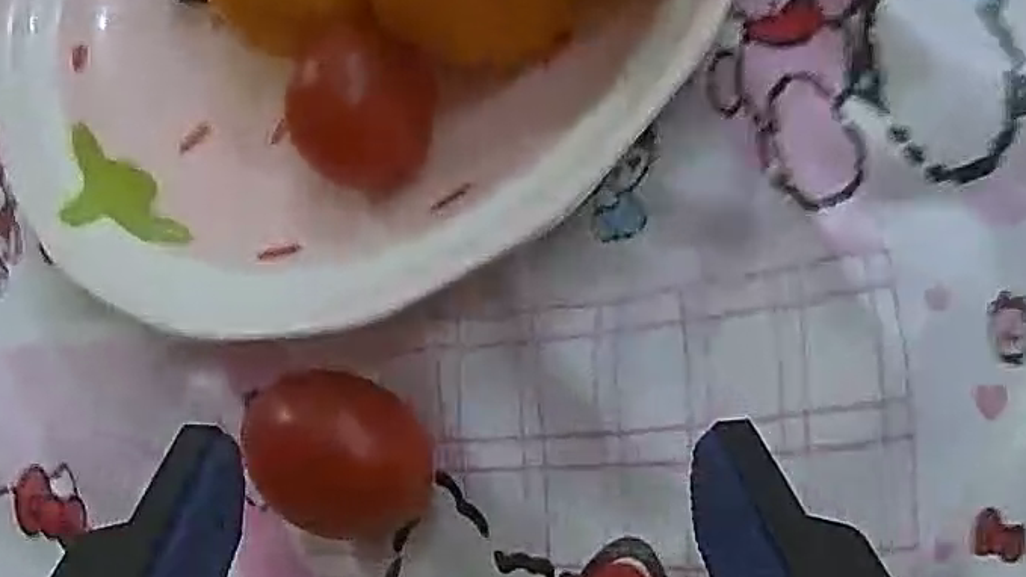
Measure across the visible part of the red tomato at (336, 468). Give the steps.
Actual span: about 3.1 cm
Edges: (336, 370), (336, 538)
Apparent span = 538 - 370 = 168 px
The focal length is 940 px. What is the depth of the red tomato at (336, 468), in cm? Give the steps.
Distance from the camera = focal length * actual span / apparent span = 940 * 3.1 / 168 = 17.3 cm
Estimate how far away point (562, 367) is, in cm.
16.2
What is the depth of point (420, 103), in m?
0.179
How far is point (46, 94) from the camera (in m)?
0.223
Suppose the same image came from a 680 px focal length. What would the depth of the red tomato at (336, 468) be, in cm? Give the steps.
Distance from the camera = focal length * actual span / apparent span = 680 * 3.1 / 168 = 12.5 cm
